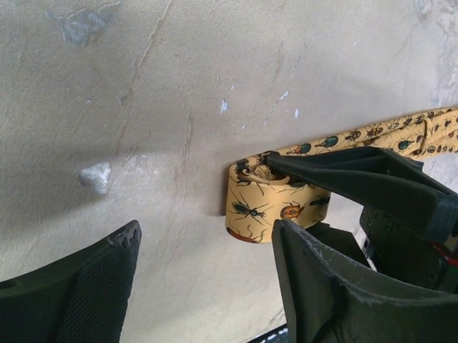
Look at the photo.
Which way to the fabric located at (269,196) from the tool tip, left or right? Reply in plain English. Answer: The fabric located at (269,196) lies to the gripper's right.
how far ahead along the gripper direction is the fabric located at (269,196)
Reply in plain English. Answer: Along the gripper's pointing direction, the fabric located at (269,196) lies ahead of the fingertips by 0.038 m.
